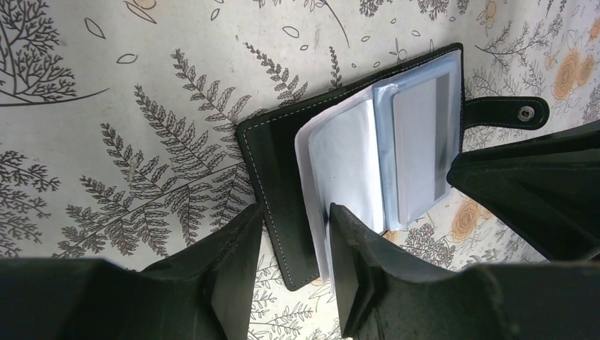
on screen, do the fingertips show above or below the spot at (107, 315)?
above
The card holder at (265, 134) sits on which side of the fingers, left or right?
left
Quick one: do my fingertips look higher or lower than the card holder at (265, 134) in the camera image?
lower
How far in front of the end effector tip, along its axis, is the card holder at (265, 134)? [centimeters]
about 2.1 cm
